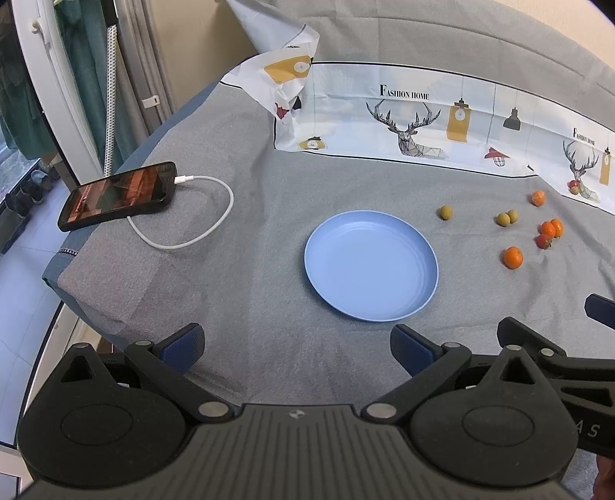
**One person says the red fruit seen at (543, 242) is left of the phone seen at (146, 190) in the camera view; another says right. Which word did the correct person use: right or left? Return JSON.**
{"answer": "right"}

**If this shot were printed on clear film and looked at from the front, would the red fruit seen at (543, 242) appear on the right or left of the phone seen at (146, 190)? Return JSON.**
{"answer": "right"}

